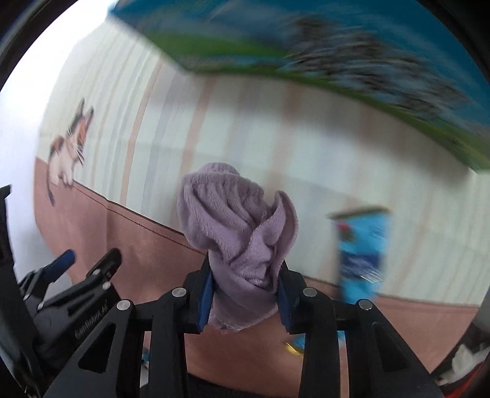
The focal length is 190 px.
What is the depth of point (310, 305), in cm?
6.8
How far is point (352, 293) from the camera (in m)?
0.13
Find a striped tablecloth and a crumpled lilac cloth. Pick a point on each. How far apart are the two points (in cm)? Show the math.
Striped tablecloth: pixel (306, 138), depth ≈ 13.1 cm
Crumpled lilac cloth: pixel (242, 233), depth ≈ 9.1 cm
Difference across the image ≈ 8.0 cm
Depth difference = 13.1 − 9.1 = 4.0 cm
Total distance = √(difference across the image² + depth difference²) = √(8.0² + 4.0²) = 8.9 cm
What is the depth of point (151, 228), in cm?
17.2
